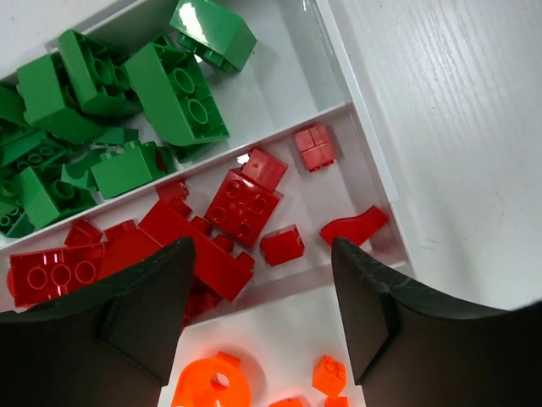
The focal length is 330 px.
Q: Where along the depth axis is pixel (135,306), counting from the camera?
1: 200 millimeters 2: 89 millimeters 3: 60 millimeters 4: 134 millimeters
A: 2
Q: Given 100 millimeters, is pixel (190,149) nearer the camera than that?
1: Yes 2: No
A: 2
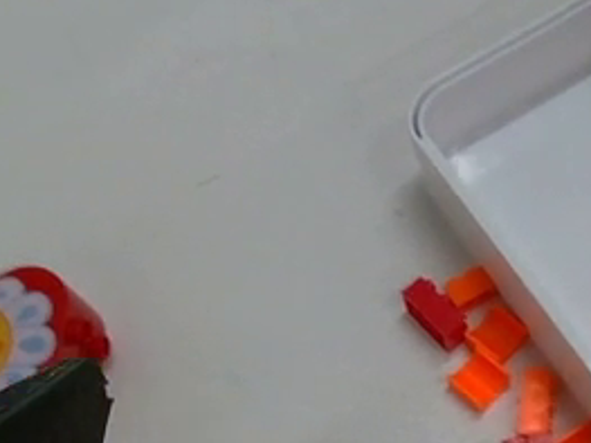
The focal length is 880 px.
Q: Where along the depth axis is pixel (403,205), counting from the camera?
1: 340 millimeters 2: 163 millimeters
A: 1
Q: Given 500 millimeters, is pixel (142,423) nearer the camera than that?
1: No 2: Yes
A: 2
